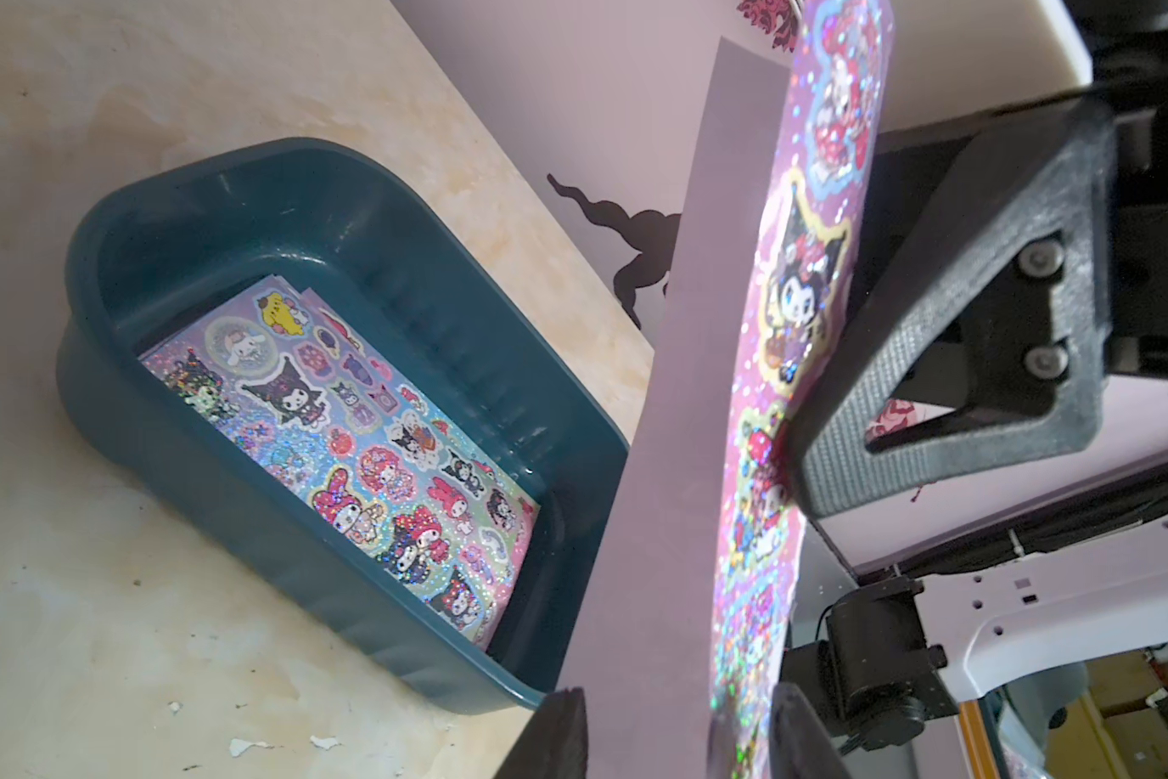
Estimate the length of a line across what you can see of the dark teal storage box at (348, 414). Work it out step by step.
Actual span ≈ 16.7 cm
Edges: (239, 557), (470, 256)
Span in pixels = √((470 − 239)² + (557 − 256)²) = 379 px
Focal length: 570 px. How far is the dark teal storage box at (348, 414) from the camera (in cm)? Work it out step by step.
Distance from the camera = focal length × actual span / span in pixels = 570 × 16.7 / 379 = 25.1 cm
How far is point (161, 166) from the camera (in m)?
0.258
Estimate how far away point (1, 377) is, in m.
0.184
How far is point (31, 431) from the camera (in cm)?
18.5
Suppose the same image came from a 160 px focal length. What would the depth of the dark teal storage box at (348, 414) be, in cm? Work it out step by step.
Distance from the camera = focal length × actual span / span in pixels = 160 × 16.7 / 379 = 7.1 cm
